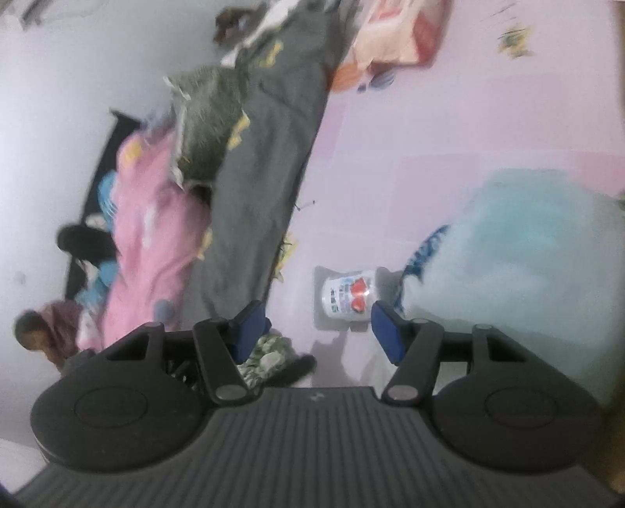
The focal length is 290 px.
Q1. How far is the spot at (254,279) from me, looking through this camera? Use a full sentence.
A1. The z-distance from the camera to the spot at (254,279) is 37.3 centimetres.

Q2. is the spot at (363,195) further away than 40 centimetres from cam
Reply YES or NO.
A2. NO

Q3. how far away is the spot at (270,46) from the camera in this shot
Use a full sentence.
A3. The spot at (270,46) is at a depth of 54.5 centimetres.

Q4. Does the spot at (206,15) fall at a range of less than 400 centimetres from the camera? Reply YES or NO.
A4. YES

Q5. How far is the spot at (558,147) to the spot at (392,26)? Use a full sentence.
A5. The spot at (558,147) and the spot at (392,26) sit about 25.9 centimetres from each other.

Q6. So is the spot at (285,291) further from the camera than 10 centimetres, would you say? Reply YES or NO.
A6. YES

